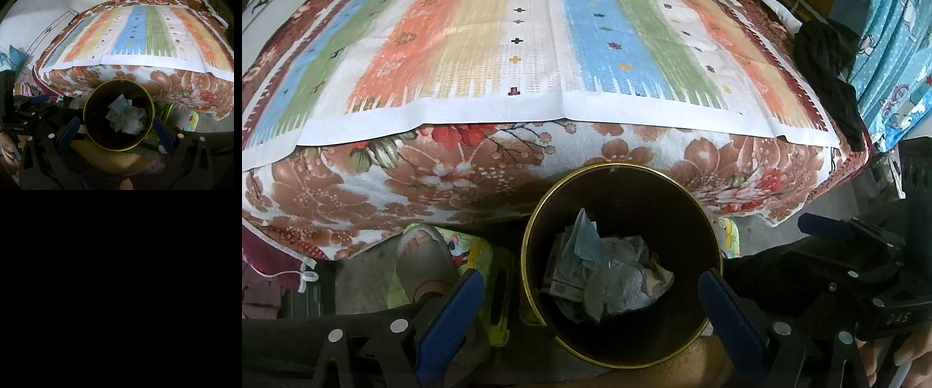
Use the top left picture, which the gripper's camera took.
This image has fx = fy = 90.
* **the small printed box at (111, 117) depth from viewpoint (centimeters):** 41.4
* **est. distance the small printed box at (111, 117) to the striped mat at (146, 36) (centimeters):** 38.9
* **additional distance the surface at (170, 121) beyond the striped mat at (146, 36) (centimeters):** 9.2
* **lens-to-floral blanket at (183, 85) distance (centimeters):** 22.4
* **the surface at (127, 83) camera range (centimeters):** 31.8
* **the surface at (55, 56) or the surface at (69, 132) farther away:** surface at (55, 56)
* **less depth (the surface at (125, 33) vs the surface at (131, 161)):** surface at (131, 161)
